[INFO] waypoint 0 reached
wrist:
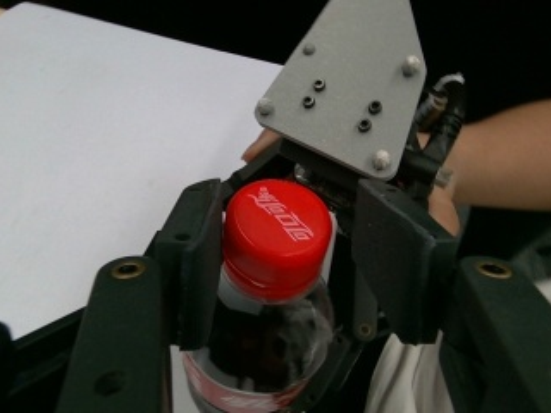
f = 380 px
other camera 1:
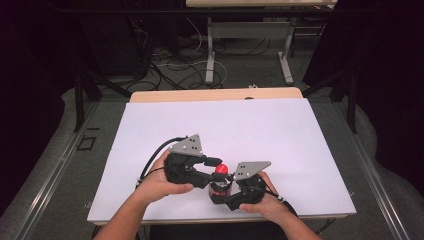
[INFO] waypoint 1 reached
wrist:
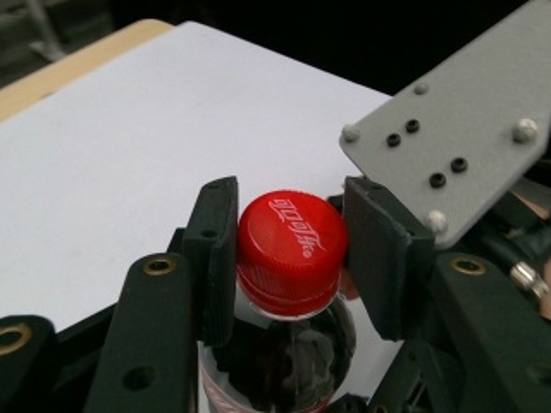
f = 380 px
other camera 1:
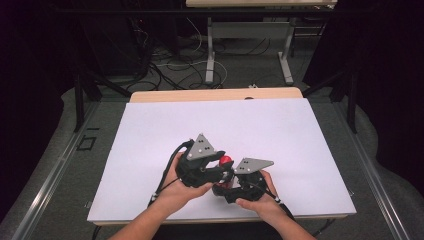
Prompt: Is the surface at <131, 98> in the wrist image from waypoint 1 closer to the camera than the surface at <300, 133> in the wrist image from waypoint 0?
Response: Nope.

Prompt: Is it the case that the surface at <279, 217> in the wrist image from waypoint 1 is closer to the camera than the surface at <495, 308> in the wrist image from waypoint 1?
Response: Nope.

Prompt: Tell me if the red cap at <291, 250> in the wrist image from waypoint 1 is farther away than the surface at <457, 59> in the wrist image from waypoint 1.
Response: Nope.

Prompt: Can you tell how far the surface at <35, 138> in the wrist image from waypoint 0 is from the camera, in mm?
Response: 372 mm.

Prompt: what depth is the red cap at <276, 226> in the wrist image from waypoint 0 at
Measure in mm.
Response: 99 mm.

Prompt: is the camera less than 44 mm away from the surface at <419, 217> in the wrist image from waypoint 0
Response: Nope.

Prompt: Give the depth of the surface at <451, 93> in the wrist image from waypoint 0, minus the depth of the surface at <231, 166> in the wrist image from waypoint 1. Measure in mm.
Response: -243 mm.

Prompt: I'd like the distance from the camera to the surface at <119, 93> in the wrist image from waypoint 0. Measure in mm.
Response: 431 mm.

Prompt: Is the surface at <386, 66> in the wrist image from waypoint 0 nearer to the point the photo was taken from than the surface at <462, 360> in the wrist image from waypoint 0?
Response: Nope.

